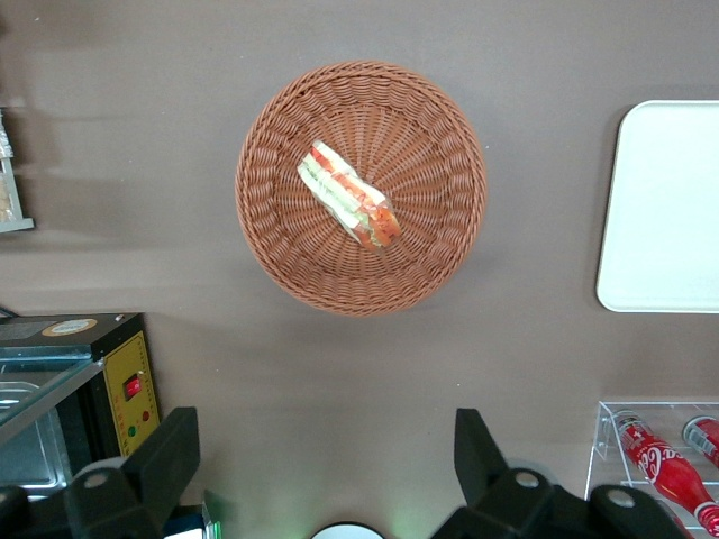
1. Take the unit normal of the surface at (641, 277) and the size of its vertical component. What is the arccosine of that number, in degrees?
~1 degree
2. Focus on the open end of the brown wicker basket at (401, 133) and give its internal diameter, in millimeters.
~275 mm
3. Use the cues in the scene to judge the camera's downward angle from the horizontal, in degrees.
~76 degrees
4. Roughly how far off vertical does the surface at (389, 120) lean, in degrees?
~87 degrees
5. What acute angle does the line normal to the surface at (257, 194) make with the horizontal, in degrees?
~26 degrees
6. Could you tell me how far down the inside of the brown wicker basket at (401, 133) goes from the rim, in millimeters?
~49 mm
